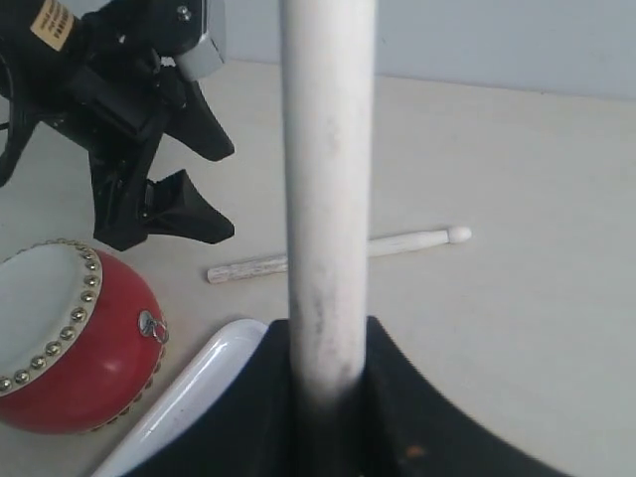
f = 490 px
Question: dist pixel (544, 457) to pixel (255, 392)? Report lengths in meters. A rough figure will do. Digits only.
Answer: 0.27

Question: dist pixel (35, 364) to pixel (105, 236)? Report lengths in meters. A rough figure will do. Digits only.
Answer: 0.10

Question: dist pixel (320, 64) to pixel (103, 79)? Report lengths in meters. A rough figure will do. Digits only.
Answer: 0.24

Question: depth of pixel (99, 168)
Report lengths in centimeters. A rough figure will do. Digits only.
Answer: 30

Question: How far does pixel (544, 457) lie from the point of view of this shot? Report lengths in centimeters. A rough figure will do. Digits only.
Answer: 29

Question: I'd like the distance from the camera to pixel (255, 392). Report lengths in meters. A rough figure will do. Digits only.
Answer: 0.08

